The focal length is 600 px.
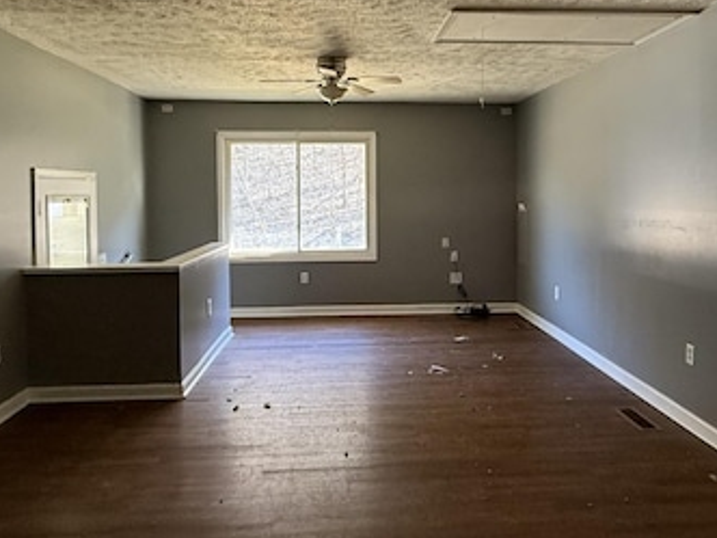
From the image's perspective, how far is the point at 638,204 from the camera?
3.99 m

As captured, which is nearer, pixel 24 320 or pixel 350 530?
pixel 350 530

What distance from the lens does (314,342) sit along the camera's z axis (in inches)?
226

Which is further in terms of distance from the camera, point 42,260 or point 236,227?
point 236,227

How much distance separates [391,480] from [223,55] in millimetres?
3112

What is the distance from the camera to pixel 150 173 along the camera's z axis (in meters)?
6.76

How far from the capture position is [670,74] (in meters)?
3.47

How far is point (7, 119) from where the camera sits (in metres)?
3.86

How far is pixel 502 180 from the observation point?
6928mm

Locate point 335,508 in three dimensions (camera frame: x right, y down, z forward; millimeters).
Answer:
(-89, 1043, 2774)

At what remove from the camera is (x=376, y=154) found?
22.4 ft

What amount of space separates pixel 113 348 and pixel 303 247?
119 inches

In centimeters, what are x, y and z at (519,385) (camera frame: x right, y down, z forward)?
(119, 83, 440)

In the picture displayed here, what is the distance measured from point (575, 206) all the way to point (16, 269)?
14.3 feet

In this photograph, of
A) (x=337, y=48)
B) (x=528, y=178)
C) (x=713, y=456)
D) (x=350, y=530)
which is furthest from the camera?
(x=528, y=178)

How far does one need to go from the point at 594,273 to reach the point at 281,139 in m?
3.76

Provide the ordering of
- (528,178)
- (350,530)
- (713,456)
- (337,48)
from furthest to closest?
(528,178) → (337,48) → (713,456) → (350,530)

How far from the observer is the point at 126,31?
3.68 metres

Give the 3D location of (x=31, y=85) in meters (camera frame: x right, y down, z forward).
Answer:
(-2.23, -1.28, 4.11)

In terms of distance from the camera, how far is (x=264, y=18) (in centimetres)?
334

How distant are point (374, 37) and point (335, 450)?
252cm

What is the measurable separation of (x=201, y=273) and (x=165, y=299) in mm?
682
